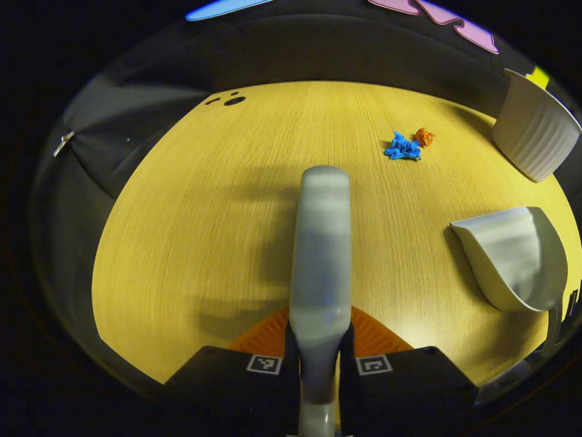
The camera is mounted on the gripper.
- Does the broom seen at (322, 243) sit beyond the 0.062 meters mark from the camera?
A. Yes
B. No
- A
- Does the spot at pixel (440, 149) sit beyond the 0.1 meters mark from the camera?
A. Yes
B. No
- A
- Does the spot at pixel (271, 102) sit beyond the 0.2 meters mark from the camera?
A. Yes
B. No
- A
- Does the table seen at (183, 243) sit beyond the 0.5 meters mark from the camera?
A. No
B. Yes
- A
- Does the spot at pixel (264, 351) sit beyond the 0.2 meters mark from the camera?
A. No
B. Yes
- A
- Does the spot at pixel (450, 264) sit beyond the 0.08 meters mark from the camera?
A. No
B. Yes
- B
